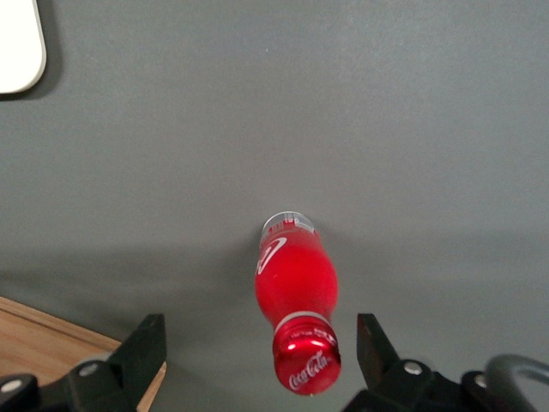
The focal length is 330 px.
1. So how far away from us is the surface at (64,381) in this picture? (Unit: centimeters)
Maybe 9.6 centimeters.
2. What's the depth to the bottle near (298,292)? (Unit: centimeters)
The depth is 16.9 centimeters.
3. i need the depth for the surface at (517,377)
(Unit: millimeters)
Around 336 millimeters.
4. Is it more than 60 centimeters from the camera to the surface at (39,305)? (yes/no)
No.
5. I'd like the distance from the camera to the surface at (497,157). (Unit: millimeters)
The surface at (497,157) sits about 300 millimeters away.
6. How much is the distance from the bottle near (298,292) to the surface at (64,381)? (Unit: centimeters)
Looks like 10.3 centimeters.
